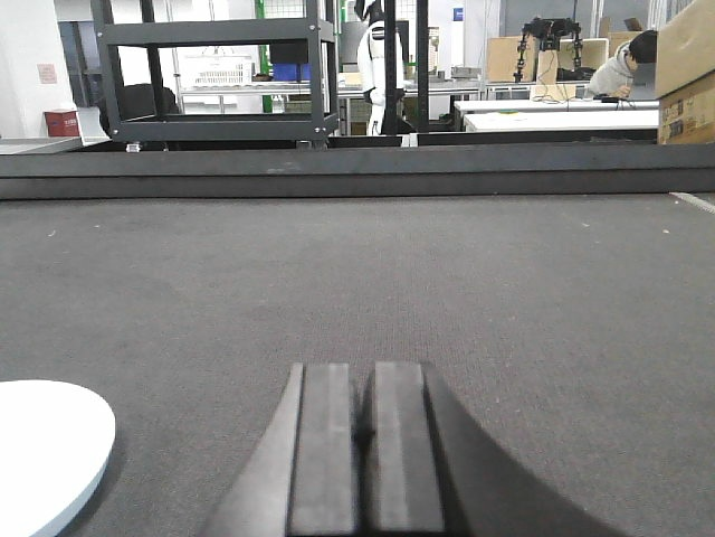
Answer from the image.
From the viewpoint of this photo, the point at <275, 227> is 820 mm away.
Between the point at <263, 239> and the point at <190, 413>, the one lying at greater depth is the point at <263, 239>.
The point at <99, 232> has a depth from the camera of 829 mm.
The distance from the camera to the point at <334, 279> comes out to 616 mm.
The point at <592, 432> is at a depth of 352 mm.
